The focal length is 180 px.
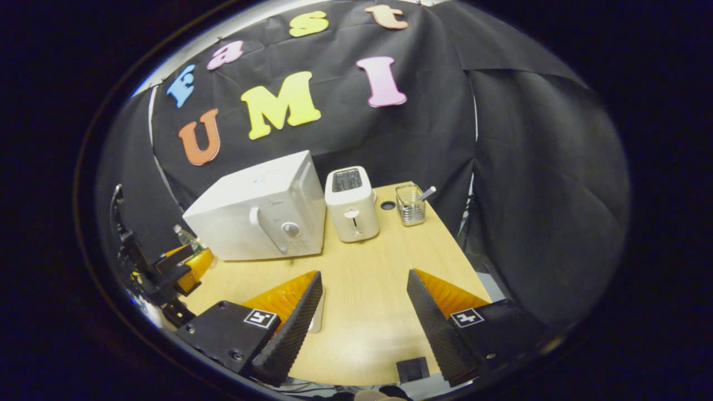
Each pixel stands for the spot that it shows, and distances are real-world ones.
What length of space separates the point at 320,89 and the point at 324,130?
22.9 cm

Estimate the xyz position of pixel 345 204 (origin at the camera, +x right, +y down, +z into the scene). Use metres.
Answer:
(-0.035, -0.001, 0.454)

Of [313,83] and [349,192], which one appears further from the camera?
[313,83]

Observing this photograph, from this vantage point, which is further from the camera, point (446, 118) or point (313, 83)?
point (446, 118)

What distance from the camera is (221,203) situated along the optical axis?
0.374 metres

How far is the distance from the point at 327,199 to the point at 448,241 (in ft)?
1.194

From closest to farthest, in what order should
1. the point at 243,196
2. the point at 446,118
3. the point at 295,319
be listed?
1. the point at 295,319
2. the point at 243,196
3. the point at 446,118

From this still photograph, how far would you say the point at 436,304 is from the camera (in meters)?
0.081

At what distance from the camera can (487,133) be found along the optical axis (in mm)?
677

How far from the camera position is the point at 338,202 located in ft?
1.489

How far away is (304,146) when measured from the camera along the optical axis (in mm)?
771

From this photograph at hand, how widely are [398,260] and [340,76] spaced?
2.826 ft

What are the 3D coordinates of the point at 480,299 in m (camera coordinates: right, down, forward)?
(0.076, 0.068, 0.078)

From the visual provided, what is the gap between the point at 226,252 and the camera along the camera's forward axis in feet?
1.538

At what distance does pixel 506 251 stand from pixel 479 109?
0.902 m

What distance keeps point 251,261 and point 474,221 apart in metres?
1.272

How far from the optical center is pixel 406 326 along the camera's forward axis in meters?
0.278

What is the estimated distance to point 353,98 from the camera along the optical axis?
67.2cm

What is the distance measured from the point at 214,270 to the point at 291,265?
0.362 metres

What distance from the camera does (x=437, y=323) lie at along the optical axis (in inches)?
2.69

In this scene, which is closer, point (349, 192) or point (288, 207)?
point (288, 207)

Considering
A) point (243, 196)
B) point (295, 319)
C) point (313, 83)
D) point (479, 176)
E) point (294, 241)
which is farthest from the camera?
point (479, 176)

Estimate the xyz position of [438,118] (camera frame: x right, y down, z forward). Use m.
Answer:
(0.394, -0.486, 0.733)
